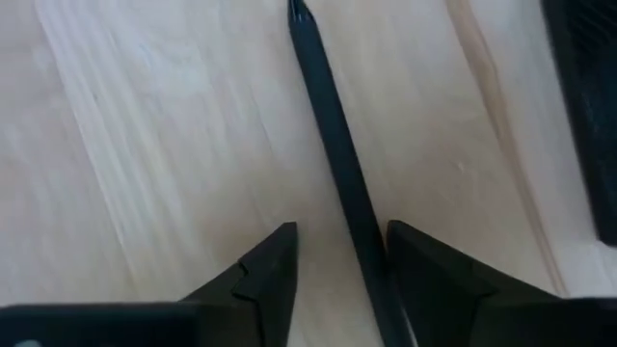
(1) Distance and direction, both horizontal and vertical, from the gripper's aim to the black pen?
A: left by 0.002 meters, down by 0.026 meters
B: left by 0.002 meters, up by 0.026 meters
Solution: B
